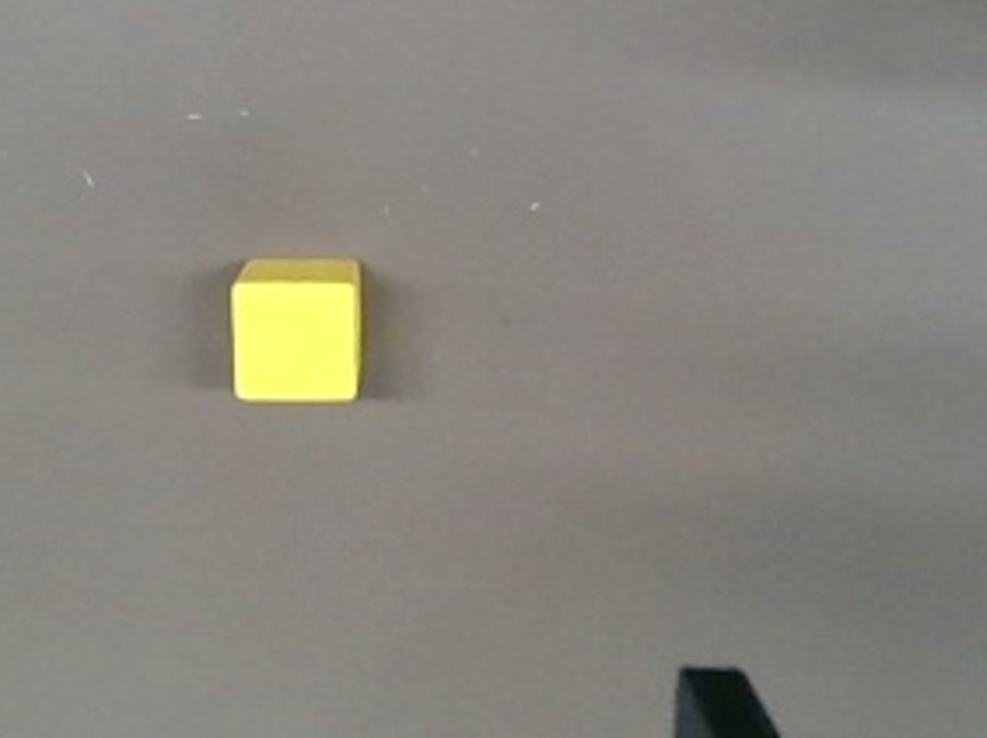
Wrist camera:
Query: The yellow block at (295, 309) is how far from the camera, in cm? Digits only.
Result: 54.4
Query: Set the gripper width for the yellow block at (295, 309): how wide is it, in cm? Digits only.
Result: 4.9
